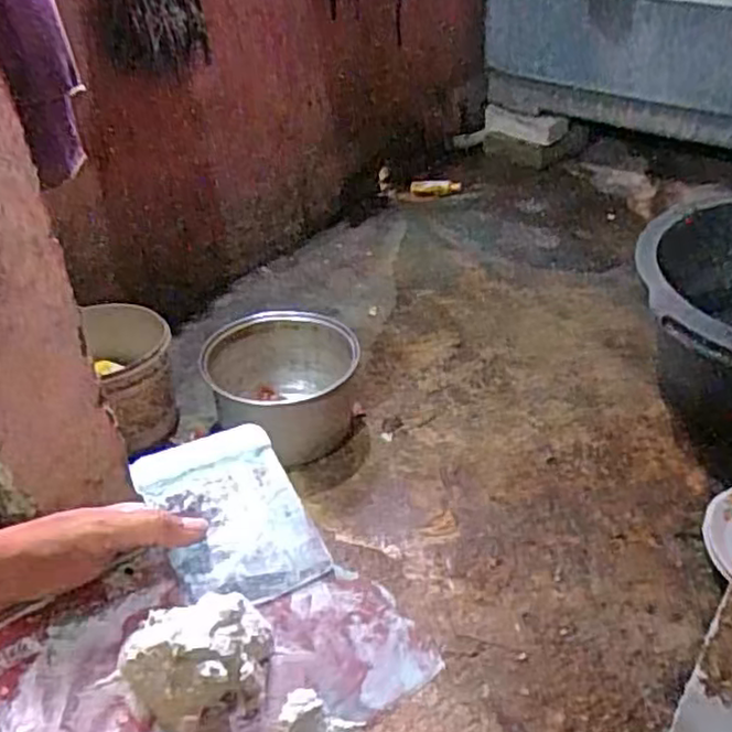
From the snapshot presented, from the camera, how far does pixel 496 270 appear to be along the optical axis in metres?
1.629

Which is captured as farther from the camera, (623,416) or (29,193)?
(623,416)

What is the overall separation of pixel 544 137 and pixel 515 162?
10.7cm

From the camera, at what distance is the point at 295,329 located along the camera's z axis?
123.8 centimetres

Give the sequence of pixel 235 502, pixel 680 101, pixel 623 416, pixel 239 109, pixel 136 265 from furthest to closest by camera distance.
pixel 680 101 > pixel 136 265 > pixel 239 109 > pixel 623 416 > pixel 235 502

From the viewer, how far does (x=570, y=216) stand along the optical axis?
187.7 centimetres

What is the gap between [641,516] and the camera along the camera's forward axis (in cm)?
107.4

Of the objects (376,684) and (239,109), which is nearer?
(376,684)

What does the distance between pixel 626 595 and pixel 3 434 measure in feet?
2.531

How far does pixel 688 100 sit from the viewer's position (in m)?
1.805

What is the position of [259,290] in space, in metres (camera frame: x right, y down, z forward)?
(-0.231, -0.164, 1.620)

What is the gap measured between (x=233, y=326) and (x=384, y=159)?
3.256 feet

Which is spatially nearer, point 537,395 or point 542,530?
point 542,530

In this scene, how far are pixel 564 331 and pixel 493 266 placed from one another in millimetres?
271

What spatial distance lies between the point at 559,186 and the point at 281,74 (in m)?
0.844

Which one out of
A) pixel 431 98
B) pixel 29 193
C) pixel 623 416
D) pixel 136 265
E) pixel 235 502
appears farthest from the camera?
pixel 431 98

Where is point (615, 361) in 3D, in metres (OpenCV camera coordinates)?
(0.460, -0.009, 1.372)

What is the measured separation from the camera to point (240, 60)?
1327mm

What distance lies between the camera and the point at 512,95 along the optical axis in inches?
79.13

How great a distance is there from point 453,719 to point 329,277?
103.8 cm

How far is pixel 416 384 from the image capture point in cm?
133.2

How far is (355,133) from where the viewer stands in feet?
6.715

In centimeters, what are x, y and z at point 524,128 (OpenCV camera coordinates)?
(43.3, -65.1, 204.0)
